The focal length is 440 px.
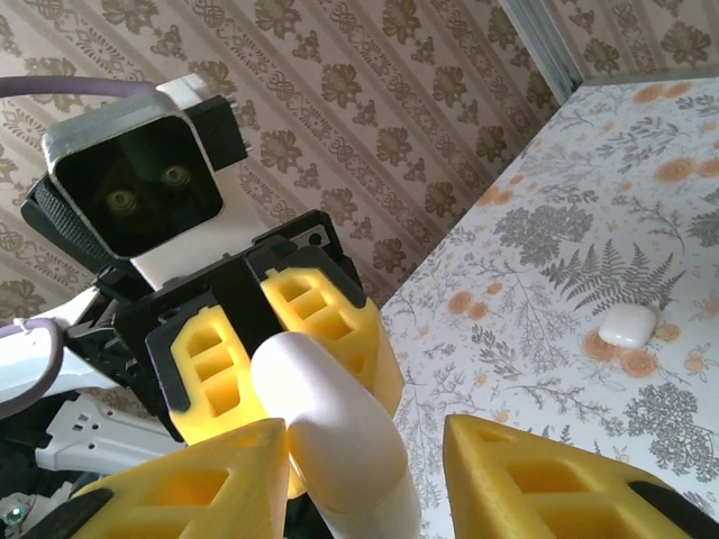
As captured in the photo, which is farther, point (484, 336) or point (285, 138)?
point (285, 138)

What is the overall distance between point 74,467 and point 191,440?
16.17 inches

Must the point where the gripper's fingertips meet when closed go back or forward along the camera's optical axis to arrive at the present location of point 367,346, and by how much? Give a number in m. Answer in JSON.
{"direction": "forward", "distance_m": 0.034}

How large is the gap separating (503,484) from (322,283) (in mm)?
93

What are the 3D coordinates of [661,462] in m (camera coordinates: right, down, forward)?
(0.240, 0.155, 0.349)

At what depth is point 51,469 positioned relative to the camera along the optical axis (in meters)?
0.422

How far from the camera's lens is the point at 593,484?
0.206 ft

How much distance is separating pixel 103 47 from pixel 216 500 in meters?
0.689

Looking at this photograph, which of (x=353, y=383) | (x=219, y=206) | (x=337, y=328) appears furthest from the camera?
(x=219, y=206)

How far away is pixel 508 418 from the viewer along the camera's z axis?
1.529ft

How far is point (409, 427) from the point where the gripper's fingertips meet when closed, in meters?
0.492

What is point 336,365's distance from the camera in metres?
0.103

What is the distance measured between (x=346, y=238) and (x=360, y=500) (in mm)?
703

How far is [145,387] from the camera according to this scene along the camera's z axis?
170 millimetres

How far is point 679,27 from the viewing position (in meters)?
0.595

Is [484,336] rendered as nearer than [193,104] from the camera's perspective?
No

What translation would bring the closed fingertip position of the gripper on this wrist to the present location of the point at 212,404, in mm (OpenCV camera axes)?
(-42, 2, 27)

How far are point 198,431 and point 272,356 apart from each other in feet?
0.103

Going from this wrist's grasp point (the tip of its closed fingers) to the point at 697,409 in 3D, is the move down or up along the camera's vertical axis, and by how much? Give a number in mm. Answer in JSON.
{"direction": "down", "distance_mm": 79}

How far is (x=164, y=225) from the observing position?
148 mm

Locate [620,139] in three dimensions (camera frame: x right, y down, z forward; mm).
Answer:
(361, -181, 608)

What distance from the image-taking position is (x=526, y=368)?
0.488 m

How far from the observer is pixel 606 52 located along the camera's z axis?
718 mm

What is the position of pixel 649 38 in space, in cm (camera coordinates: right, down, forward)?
(42.3, -34.0, 63.9)

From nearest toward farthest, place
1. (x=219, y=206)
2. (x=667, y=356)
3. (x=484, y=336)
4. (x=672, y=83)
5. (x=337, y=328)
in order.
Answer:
(x=337, y=328) < (x=219, y=206) < (x=667, y=356) < (x=484, y=336) < (x=672, y=83)

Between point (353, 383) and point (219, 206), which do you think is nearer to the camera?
point (353, 383)

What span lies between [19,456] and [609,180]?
28.73 inches
